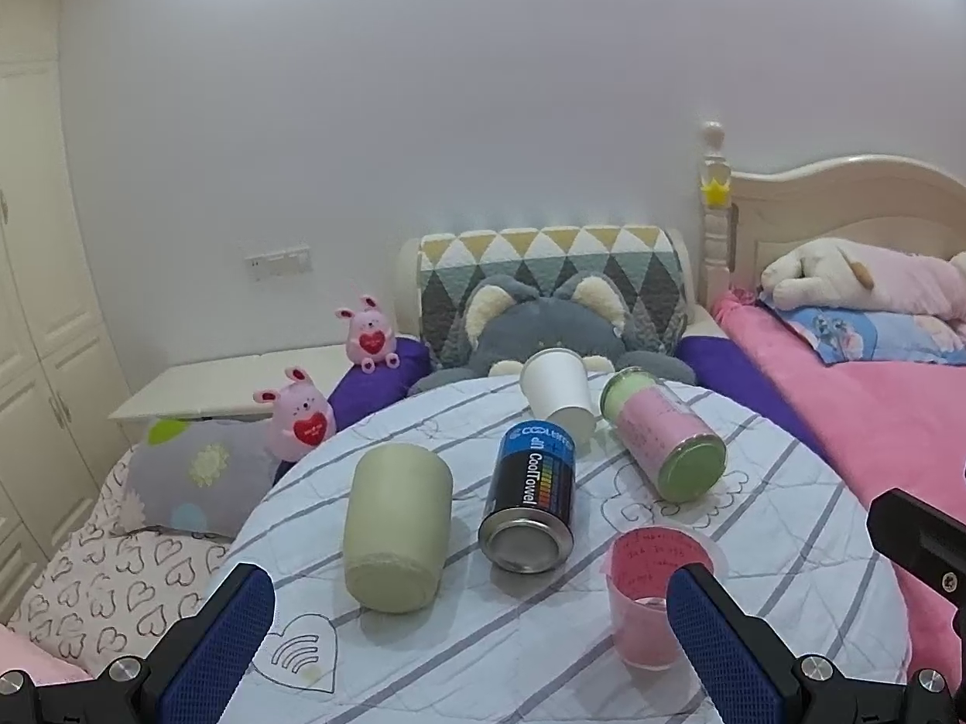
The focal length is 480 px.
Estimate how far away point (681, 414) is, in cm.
35.8
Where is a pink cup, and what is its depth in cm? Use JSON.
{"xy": [638, 565], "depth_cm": 25.0}
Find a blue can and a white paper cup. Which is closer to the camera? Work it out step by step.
Blue can: pixel (526, 527), depth: about 29.8 cm
White paper cup: pixel (553, 380), depth: about 45.0 cm
Compare the depths: 29.8 < 45.0
Answer: blue can
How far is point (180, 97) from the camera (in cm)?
103.7
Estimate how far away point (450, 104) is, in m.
1.038
